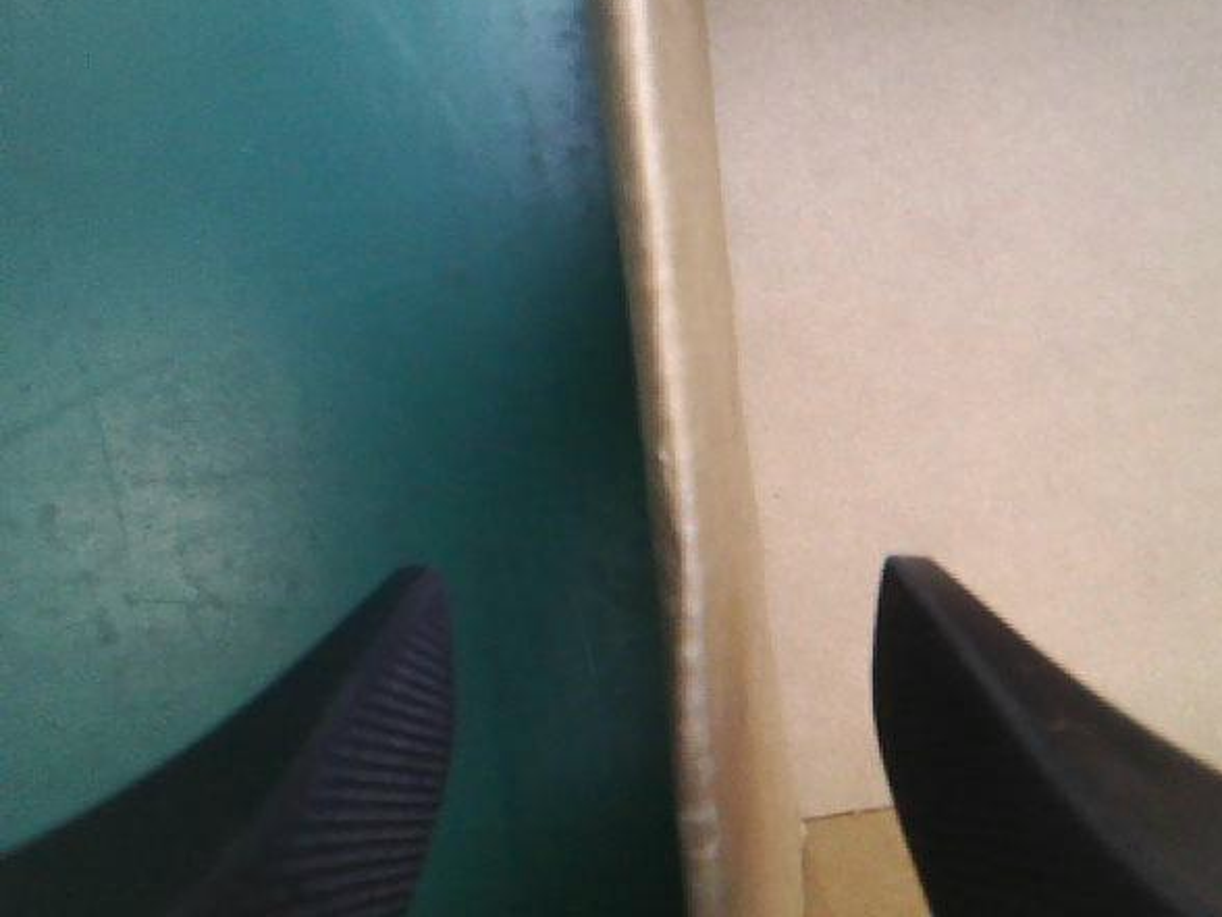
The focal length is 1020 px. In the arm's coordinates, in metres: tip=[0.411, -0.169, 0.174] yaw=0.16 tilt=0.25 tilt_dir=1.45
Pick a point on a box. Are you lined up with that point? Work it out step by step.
Box: pixel (977, 211)
Where the gripper would land: (670, 636)
Gap right in the picture ~ 0.071 m
Gap up in the picture ~ 0.051 m
Picture right, in the arm's axes = (cos(yaw), sin(yaw)) = (cos(0.16), sin(0.16)) = (0.987, 0.159)
Picture up, in the arm's axes = (-sin(yaw), cos(yaw)) = (-0.159, 0.987)
Move = gap right * picture right + gap up * picture up = 0.071 * (0.987, 0.159) + 0.051 * (-0.159, 0.987) = (0.062, 0.062) m
Target = tip + move = (0.411, -0.169) + (0.062, 0.062) = (0.473, -0.107) m
Distance to move = sqrt(0.062**2 + 0.062**2) = 0.088 m
Lined up (within 0.02 m)? 0.088 >= 0.02, so no
